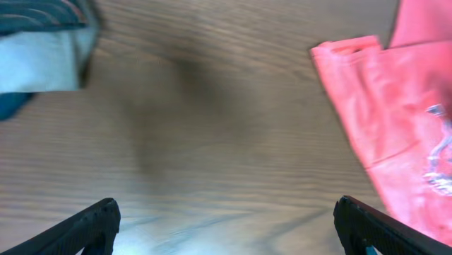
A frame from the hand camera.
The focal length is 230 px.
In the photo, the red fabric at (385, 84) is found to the right of the gripper.
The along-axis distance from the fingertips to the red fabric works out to 302 millimeters.
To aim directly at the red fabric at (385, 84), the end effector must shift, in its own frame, down.
